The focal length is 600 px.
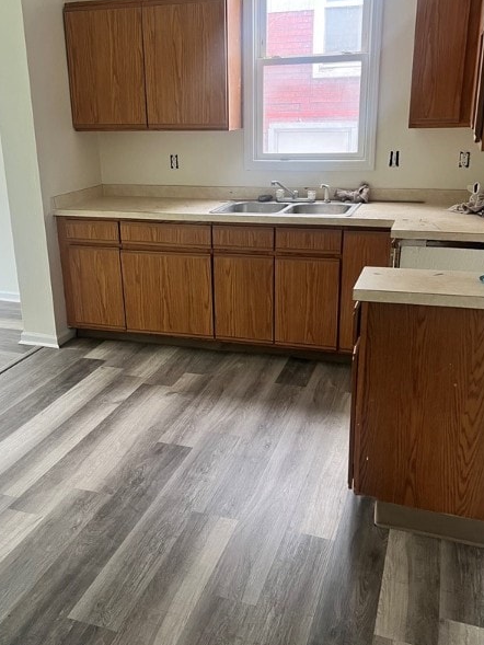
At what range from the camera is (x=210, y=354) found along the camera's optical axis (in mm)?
3949

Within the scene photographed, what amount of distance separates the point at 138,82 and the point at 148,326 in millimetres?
1596

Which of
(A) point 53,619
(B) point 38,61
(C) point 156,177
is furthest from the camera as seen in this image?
(C) point 156,177

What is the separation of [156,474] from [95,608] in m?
0.76

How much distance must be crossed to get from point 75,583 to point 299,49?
3.34m

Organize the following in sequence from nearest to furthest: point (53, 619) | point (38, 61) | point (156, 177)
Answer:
1. point (53, 619)
2. point (38, 61)
3. point (156, 177)

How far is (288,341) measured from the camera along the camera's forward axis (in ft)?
12.2

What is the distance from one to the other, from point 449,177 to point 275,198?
1.11m

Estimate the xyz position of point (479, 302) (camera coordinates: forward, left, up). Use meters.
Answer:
(1.90, -0.74, 0.06)

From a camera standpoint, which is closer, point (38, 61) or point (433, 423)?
point (433, 423)

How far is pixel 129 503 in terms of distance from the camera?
241 centimetres

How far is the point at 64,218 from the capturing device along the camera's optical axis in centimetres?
391

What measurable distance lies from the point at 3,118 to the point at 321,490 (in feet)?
9.67

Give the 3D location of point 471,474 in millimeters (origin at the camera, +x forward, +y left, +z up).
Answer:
(2076, -780, -518)

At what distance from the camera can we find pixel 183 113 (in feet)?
12.5

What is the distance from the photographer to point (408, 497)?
85.5 inches

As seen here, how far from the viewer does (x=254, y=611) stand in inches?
74.3

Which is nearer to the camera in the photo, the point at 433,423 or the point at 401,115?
the point at 433,423

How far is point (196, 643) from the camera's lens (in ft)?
5.81

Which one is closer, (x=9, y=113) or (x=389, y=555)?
(x=389, y=555)

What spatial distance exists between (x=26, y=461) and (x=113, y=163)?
250 cm

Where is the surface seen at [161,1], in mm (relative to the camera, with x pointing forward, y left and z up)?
(3631, 498, 1982)

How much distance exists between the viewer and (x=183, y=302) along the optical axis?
385 cm
